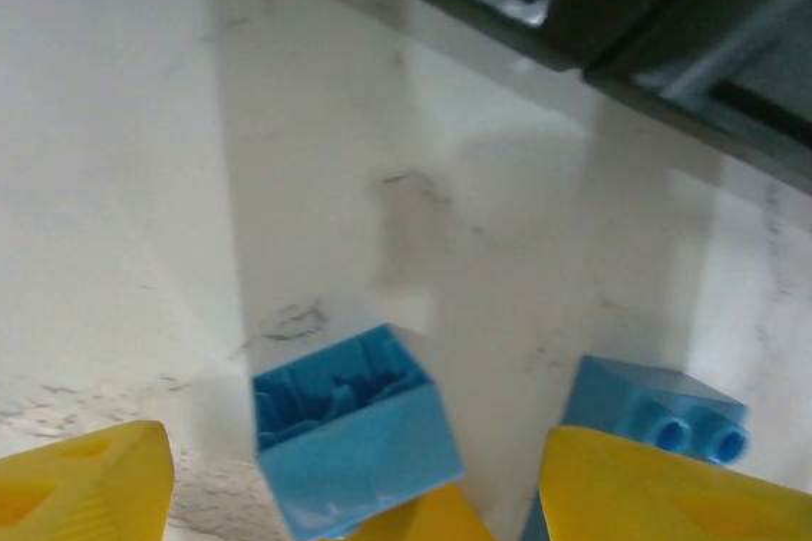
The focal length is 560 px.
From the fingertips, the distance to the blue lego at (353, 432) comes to 0.006 meters.
